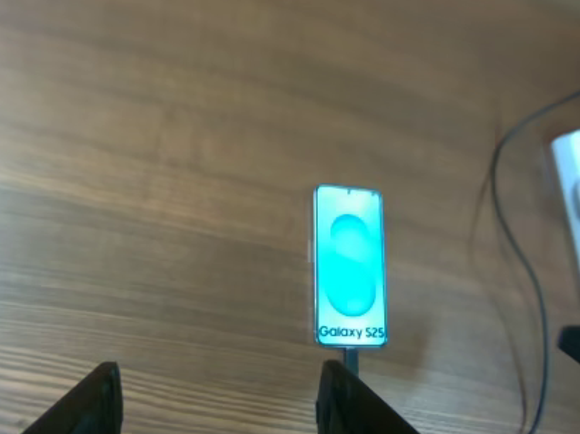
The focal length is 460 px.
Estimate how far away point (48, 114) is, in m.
0.38
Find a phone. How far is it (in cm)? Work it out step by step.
Position in the image: (350, 257)
Edges: (347, 188), (352, 347)
Span in the image = √((352 - 347)² + (347 - 188)²) = 159 px
Actual span ≈ 14.6 cm
Depth = focal length · actual span / span in the image = 460 · 14.6 / 159 = 42.2 cm
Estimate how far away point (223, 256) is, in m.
0.40
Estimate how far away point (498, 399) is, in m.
0.44
